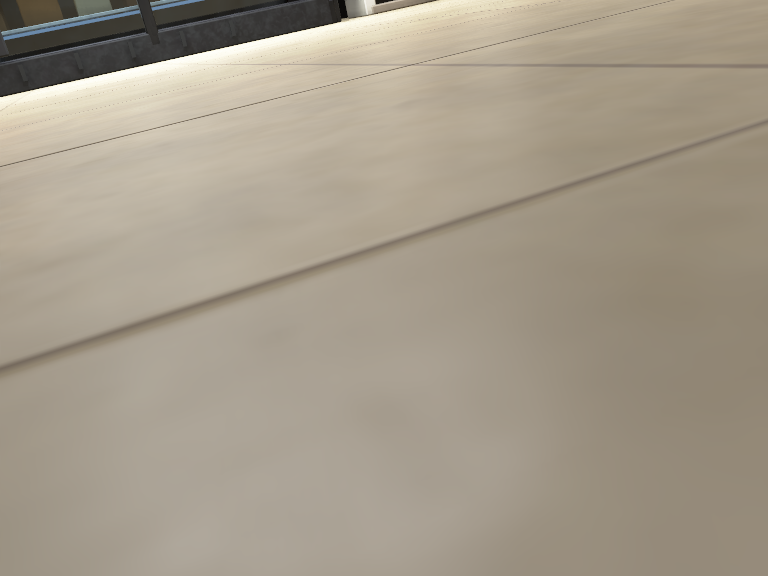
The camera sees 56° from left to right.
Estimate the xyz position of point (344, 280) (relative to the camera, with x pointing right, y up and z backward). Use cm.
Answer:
(-1.3, 0.2, -23.3)

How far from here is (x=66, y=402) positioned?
19.0 cm

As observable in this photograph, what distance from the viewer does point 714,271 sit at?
18.6 cm

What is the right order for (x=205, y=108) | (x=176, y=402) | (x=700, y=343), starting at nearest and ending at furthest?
(x=700, y=343), (x=176, y=402), (x=205, y=108)

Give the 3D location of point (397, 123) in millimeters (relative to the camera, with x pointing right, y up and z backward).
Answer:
(9, 112, -497)

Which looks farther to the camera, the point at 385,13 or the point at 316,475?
the point at 385,13

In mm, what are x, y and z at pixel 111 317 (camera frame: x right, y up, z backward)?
(-92, -10, -245)

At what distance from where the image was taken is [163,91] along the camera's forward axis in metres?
1.37

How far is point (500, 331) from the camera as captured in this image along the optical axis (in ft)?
0.58

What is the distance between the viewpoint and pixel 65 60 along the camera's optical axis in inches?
145.35

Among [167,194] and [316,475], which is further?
[167,194]

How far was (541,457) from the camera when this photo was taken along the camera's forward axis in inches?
5.11

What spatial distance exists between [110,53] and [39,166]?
135.99 inches

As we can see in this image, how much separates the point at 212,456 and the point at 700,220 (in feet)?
0.52

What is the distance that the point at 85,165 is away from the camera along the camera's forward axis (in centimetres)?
61.6

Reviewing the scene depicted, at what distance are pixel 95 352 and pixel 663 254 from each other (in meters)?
0.17

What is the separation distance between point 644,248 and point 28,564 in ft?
0.56

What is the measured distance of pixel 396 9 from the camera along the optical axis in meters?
4.31

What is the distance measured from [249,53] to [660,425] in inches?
95.10

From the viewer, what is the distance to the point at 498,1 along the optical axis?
2.24 m

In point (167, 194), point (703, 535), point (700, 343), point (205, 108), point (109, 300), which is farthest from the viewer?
point (205, 108)

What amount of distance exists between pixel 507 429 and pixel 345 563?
42mm

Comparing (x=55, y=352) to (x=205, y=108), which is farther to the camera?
(x=205, y=108)
